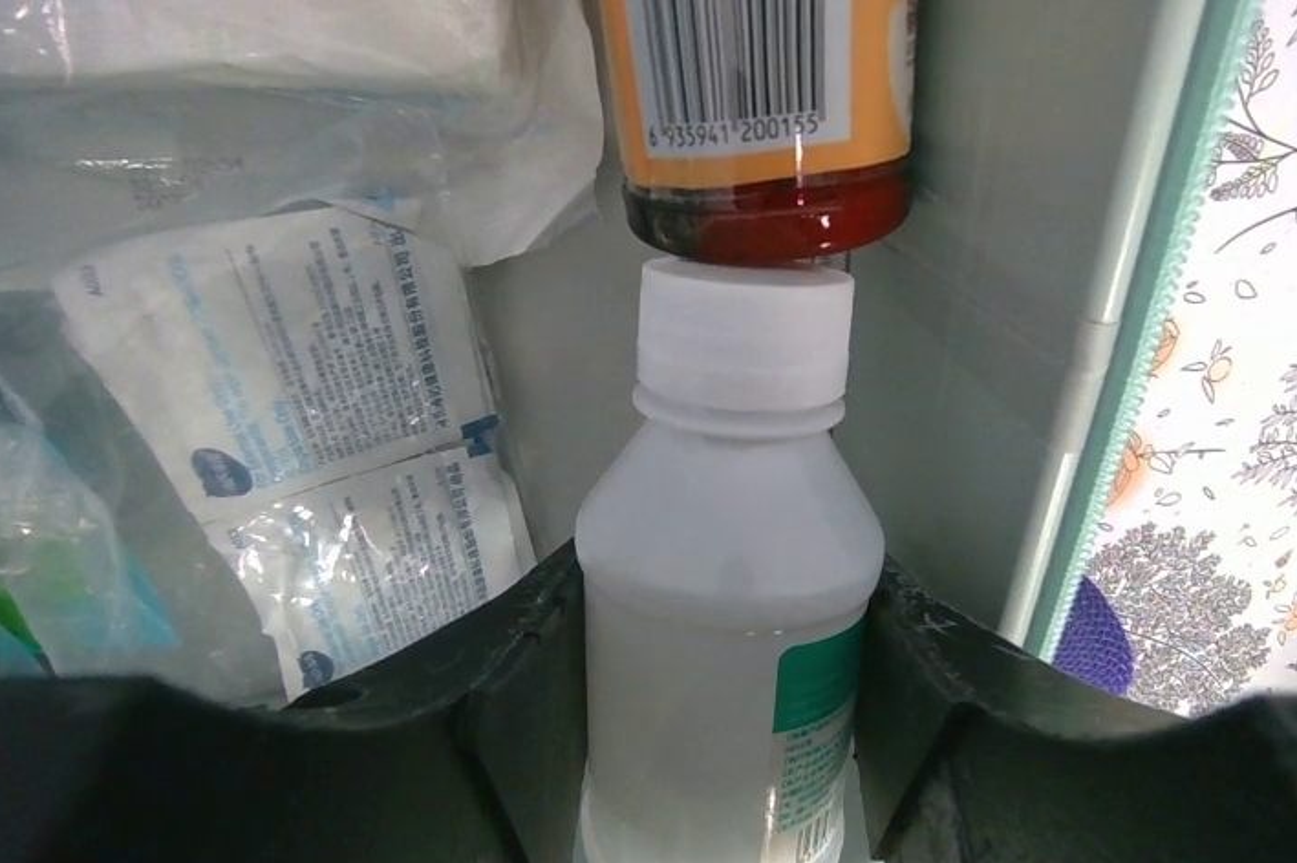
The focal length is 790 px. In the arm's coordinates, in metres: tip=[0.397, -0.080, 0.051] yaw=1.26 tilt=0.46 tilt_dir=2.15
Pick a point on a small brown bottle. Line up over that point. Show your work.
Small brown bottle: at (763, 83)
Spot straight below the gripper: (720, 546)
Gap right in the image ≈ 0.002 m
Gap up in the image ≈ 0.082 m
Image right, in the arm's axes = (cos(yaw), sin(yaw)) = (cos(1.26), sin(1.26)) = (0.306, 0.952)
Image up, in the arm's axes = (-sin(yaw), cos(yaw)) = (-0.952, 0.306)
Move = gap right × image right + gap up × image up = 0.002 × (0.306, 0.952) + 0.082 × (-0.952, 0.306) = (-0.077, 0.027) m
New position = tip + move = (0.397, -0.080) + (-0.077, 0.027) = (0.320, -0.053) m
Length of the move = √((-0.077)² + 0.027²) = 0.082 m
Lined up before moving (within 0.02 m)? 0.082 ≥ 0.02, so no
